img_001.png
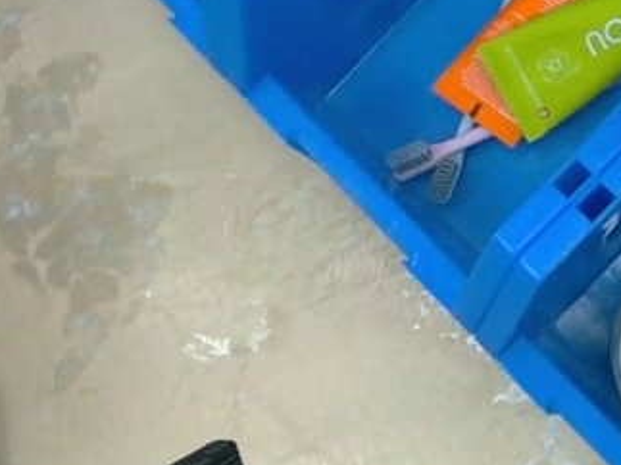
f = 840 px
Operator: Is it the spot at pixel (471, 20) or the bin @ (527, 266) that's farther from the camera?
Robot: spot at pixel (471, 20)
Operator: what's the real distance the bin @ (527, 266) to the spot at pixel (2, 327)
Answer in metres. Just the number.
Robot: 0.308
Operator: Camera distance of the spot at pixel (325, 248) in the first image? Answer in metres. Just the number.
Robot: 0.404
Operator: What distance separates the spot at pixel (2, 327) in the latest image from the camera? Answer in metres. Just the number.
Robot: 0.466
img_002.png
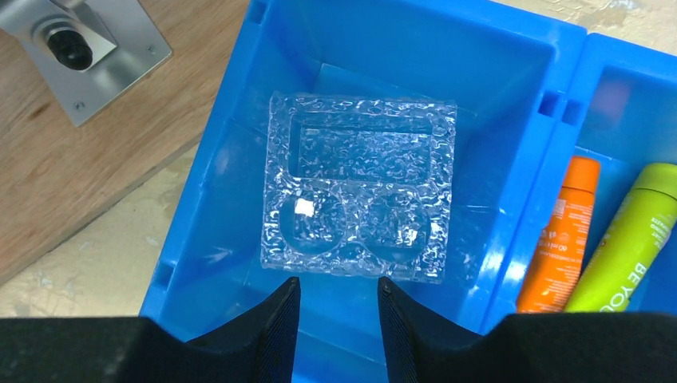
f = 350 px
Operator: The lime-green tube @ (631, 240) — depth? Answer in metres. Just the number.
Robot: 0.220
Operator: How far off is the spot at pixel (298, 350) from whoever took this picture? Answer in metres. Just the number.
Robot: 0.244
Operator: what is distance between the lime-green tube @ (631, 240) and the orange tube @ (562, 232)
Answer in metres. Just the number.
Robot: 0.041
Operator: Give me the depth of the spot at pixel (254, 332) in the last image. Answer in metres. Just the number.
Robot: 0.080
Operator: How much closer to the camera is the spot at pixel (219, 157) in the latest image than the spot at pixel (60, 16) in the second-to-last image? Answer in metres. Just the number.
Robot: 0.307
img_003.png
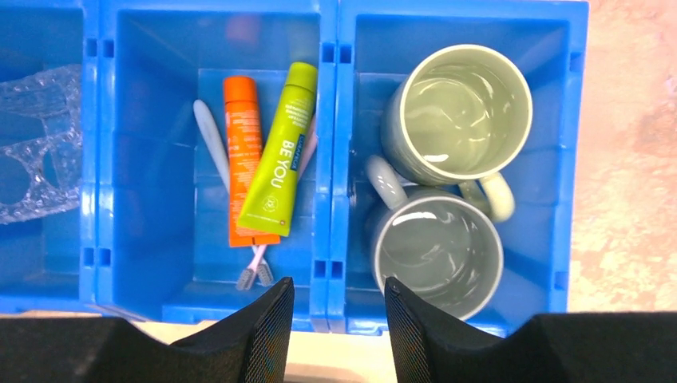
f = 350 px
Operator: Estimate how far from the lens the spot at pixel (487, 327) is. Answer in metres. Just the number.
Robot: 0.262
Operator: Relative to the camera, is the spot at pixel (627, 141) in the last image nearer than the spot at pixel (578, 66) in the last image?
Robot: No
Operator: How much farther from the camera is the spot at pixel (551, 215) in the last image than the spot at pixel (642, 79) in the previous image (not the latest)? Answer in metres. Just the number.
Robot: 0.066
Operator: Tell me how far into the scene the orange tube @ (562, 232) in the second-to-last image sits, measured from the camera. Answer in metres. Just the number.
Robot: 0.226
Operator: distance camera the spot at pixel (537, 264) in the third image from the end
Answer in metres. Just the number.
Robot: 0.256
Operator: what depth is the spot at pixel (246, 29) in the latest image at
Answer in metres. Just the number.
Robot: 0.240
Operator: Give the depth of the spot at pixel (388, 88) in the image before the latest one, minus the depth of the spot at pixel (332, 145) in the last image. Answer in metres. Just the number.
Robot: 0.047
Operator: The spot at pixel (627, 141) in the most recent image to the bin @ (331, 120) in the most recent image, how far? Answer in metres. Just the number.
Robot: 0.288
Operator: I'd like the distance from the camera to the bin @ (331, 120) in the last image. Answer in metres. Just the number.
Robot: 0.216
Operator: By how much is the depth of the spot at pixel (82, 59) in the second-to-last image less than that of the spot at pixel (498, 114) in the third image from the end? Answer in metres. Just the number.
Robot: 0.121
